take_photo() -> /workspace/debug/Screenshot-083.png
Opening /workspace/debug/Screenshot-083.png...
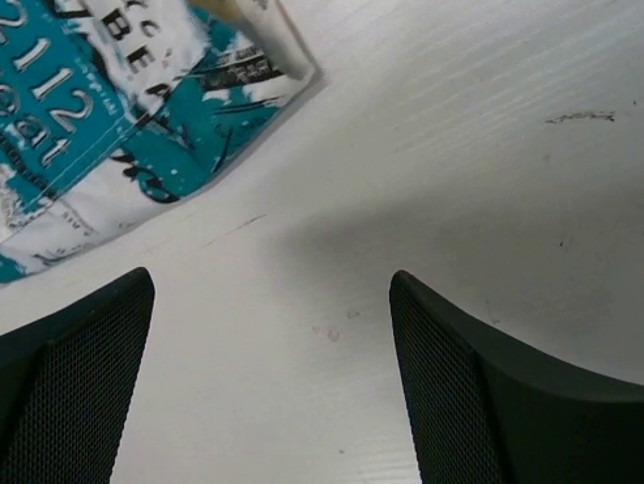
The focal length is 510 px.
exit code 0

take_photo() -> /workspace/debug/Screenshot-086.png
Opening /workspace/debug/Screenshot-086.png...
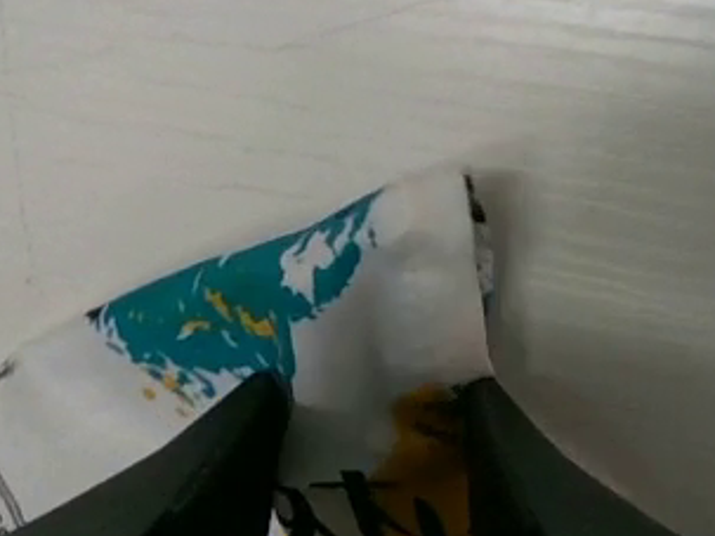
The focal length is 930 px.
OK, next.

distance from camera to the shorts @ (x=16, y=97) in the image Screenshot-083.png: 18.9 centimeters.
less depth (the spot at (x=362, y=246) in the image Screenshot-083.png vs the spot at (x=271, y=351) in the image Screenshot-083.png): The spot at (x=362, y=246) in the image Screenshot-083.png.
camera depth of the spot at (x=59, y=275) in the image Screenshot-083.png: 26.2 centimeters.
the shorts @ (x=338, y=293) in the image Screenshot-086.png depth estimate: 13.6 centimeters.
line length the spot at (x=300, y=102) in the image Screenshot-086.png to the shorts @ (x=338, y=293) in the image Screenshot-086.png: 3.4 centimeters.
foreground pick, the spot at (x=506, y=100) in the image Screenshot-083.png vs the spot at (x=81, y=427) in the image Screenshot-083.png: The spot at (x=81, y=427) in the image Screenshot-083.png.
